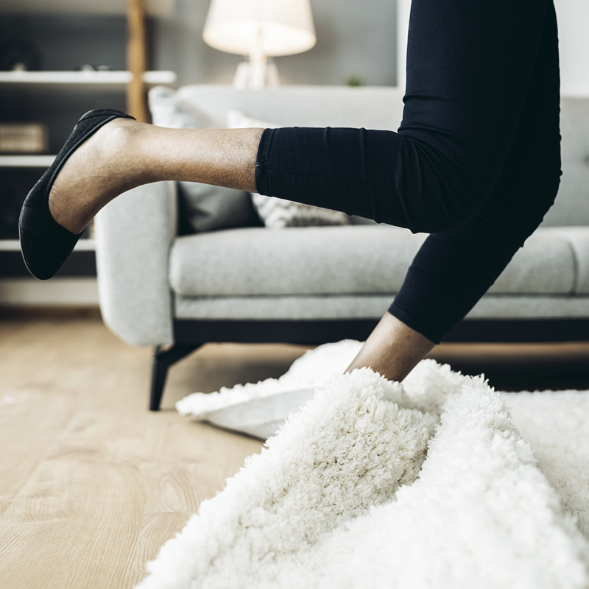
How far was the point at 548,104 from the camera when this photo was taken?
737 millimetres

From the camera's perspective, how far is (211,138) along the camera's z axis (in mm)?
579

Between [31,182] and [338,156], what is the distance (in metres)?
2.48

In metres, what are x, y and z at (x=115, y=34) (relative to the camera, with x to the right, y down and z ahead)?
(-0.90, -1.32, 2.57)

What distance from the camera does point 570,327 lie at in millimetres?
1209

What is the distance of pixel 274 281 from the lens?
1140 mm

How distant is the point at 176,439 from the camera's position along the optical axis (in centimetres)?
96

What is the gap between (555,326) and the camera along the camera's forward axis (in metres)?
1.21

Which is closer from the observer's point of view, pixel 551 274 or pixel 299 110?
pixel 551 274

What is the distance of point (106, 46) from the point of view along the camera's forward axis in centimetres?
257

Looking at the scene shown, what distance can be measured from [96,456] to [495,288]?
90 cm

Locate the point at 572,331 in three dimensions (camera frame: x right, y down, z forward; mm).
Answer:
(663, 89, 1210)

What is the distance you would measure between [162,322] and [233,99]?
921 millimetres

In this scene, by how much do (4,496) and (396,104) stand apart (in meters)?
1.56

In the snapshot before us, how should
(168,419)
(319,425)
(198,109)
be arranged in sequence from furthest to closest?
(198,109)
(168,419)
(319,425)

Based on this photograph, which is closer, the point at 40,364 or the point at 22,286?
the point at 40,364

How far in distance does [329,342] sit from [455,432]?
0.64 m

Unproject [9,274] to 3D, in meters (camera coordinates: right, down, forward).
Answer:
(-1.43, -0.10, 2.55)

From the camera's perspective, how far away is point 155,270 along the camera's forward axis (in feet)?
3.70

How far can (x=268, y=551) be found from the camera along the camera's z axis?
52 centimetres

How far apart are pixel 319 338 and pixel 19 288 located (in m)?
1.99

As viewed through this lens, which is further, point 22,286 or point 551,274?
point 22,286

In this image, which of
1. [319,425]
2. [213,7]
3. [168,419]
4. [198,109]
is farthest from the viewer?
[213,7]
